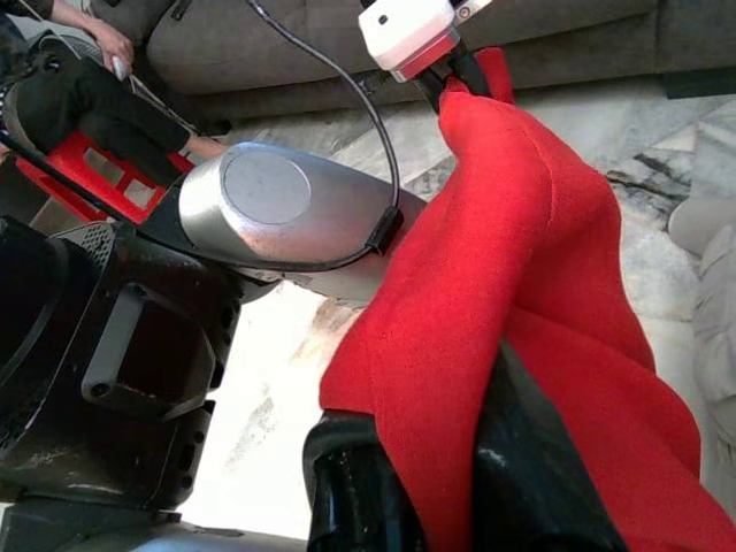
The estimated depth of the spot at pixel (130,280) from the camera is 20.4 centimetres.
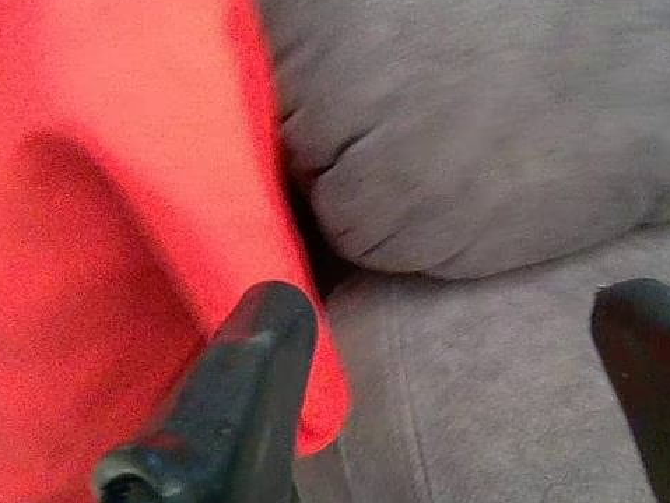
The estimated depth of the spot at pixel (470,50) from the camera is 17.4 centimetres.
